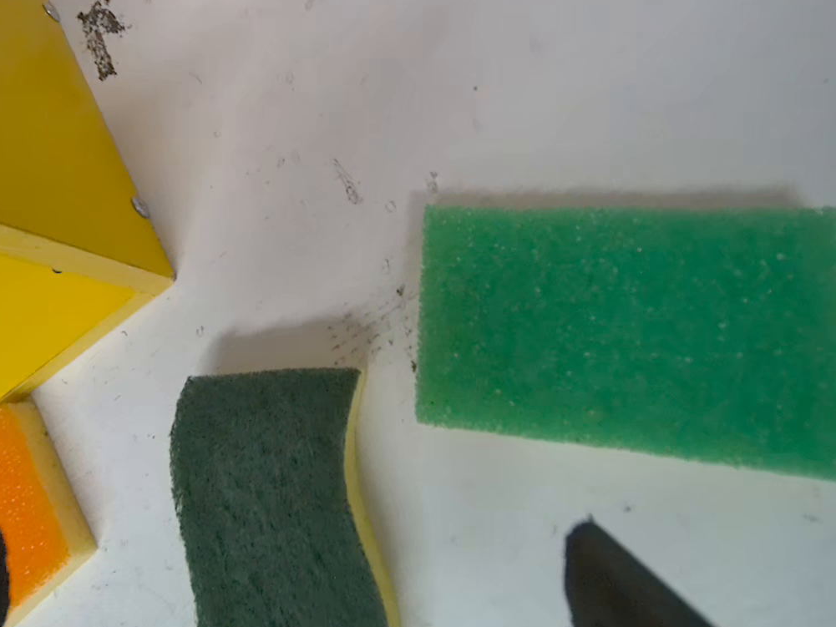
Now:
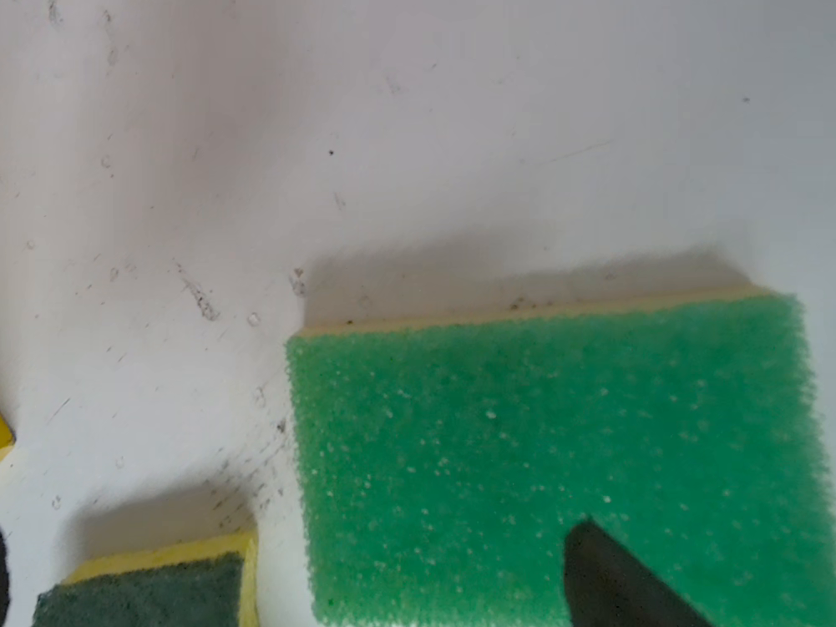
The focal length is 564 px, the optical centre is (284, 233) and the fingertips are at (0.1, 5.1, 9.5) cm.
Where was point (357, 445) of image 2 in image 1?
[471, 286]
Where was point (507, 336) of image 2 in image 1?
[607, 216]
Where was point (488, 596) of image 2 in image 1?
[566, 412]
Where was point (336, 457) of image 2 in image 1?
[453, 294]
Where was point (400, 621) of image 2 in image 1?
[488, 424]
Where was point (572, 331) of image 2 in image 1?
[662, 217]
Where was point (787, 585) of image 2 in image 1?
[821, 426]
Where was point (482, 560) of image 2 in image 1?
[564, 383]
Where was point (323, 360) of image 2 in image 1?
[454, 221]
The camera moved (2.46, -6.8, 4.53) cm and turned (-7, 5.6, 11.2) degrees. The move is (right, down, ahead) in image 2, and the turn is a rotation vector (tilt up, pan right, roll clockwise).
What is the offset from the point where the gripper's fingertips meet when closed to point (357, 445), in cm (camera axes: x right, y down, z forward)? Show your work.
Match in image 1: (471, 286)
Lens distortion: small
Corrected for the turn = (471, 286) rotated by (7, -5.6, -11.2) degrees = (412, 186)
Shift in y = 186 - 445 = -259 px
Pixels from centre = 186 - 233 = -47 px
Depth = (focal length * move down - pixels from centre * move ahead) / shift = (564 * (-6.8) - (-47) * 4.53) / (-259) = (-3835.2 - (-212.91)) / (-259) = -3622.29 / (-259) = 14.0 cm
Right of the camera ~ 1.8 cm
Down from the camera ~ 4.9 cm
From the fingertips = (right, down, depth) - fingertips = (1.8, 4.9, 14.0) - (0.1, 5.1, 9.5) = (1.7, -0.2, 4.5) cm
Between the fingers? no
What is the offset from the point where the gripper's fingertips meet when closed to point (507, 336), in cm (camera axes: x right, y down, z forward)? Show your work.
Match in image 1: (607, 216)
Lens distortion: small
Corrected for the turn = (607, 216) rotated by (7, -5.6, -11.2) degrees = (527, 94)
Shift in y = 94 - 336 = -242 px
Pixels from centre = 94 - 233 = -139 px
Depth = (focal length * move down - pixels from centre * move ahead) / shift = (564 * (-6.8) - (-139) * 4.53) / (-242) = (-3835.2 - (-629.67)) / (-242) = -3205.53 / (-242) = 13.2 cm
Right of the camera = (x - centre x) * depth / focal length = (507 - 284) * 13.2 / 564 = 5.2 cm
Down from the camera = (y - centre y) * depth / focal length = (336 - 233) * 13.2 / 564 = 2.4 cm
From the fingertips = (right, down, depth) - fingertips = (5.2, 2.4, 13.2) - (0.1, 5.1, 9.5) = (5.1, -2.7, 3.7) cm
Between the fingers? no
